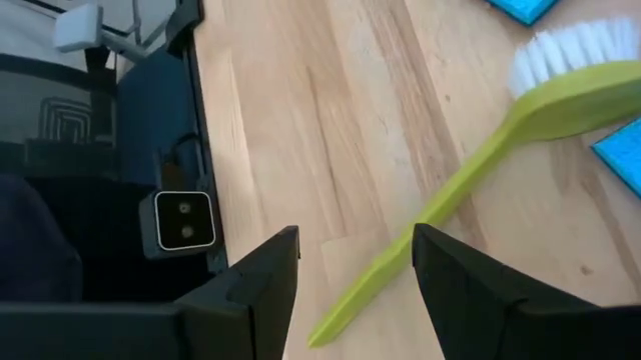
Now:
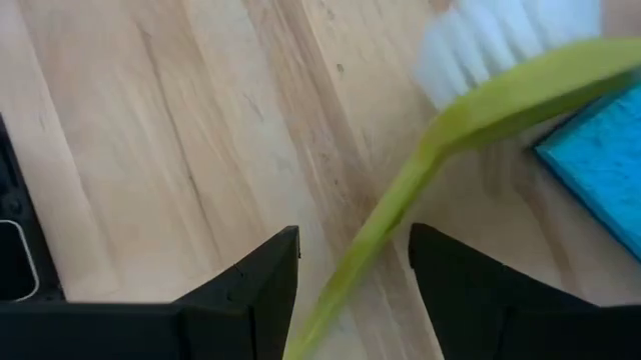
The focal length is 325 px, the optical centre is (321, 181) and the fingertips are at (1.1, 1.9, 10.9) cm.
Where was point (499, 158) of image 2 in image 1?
[567, 161]
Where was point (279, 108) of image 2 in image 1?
[401, 124]
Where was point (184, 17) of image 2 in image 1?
[340, 64]
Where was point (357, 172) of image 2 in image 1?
[454, 169]
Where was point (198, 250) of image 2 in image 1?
[329, 221]
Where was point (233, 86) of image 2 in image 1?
[369, 109]
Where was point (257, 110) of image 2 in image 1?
[385, 126]
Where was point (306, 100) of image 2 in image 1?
[421, 119]
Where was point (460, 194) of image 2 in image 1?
[533, 187]
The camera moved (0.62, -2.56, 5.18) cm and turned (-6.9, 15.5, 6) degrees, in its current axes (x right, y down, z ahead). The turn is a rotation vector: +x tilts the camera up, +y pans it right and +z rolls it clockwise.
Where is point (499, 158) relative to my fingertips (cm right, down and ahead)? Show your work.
Match in image 1: (567, 161)
Lens distortion: small
Without the rotation = (567, 161) rotated by (6.9, -15.5, -6) degrees = (448, 109)
Parallax in x = 448 − 499 = -51 px
Pixels from centre = 448 − 321 = 127 px
Depth = (focal length × move right − pixels from centre × move ahead) ÷ parallax = (325 × 0.62 − 127 × 5.18) ÷ (-51) = (201.5 − 657.86) ÷ (-51) = -456.36 ÷ (-51) = 8.9 cm
Right of the camera = (x − centre x) × depth ÷ focal length = (499 − 321) × 8.9 ÷ 325 = 4.9 cm
Down from the camera = (y − centre y) × depth ÷ focal length = (158 − 181) × 8.9 ÷ 325 = -0.6 cm
Offset = (right, down, depth) − fingertips = (4.9, -0.6, 8.9) − (1.1, 1.9, 10.9) = (3.8, -2.5, -2.0) cm
Would the fingertips close on that exact spot? no
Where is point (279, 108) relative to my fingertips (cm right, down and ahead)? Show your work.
Match in image 1: (401, 124)
Lens distortion: small
Without the rotation = (401, 124) rotated by (6.9, -15.5, -6) degrees = (304, 81)
Parallax in y = 81 − 108 = -27 px
Pixels from centre = 81 − 181 = -100 px
Depth = (focal length × move down − pixels from centre × move ahead) ÷ parallax = (325 × (-2.56) − (-100) × 5.18) ÷ (-27) = (-832 − (-518)) ÷ (-27) = -314 ÷ (-27) = 11.6 cm
Right of the camera = (x − centre x) × depth ÷ focal length = (279 − 321) × 11.6 ÷ 325 = -1.5 cm
Down from the camera = (y − centre y) × depth ÷ focal length = (108 − 181) × 11.6 ÷ 325 = -2.6 cm
Offset = (right, down, depth) − fingertips = (-1.5, -2.6, 11.6) − (1.1, 1.9, 10.9) = (-2.6, -4.5, 0.7) cm
Would the fingertips close on that exact spot? no
